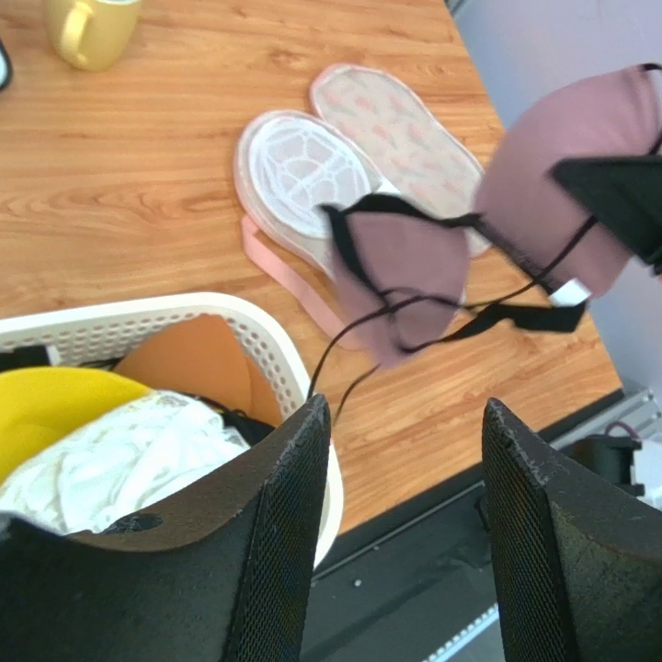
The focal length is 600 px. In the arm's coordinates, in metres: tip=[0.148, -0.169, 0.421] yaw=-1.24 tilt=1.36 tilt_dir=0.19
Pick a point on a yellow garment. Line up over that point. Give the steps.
Yellow garment: at (14, 412)
Where the gripper would land: (125, 550)
Error right in the picture: about -0.097 m
Error up in the picture: about 0.078 m
Picture right, in the arm's axes = (cos(yaw), sin(yaw)) = (cos(-1.24), sin(-1.24)) = (0.325, -0.946)
Picture up, in the arm's axes = (-sin(yaw), cos(yaw)) = (0.946, 0.325)
Move = error right * picture right + error up * picture up = -0.097 * (0.325, -0.946) + 0.078 * (0.946, 0.325) = (0.042, 0.117) m
New position = tip + move = (0.148, -0.169) + (0.042, 0.117) = (0.190, -0.052) m
Distance to move = sqrt(0.042^2 + 0.117^2) = 0.124 m
Lined up before moving (within 0.02 m)? 0.124 >= 0.02, so no
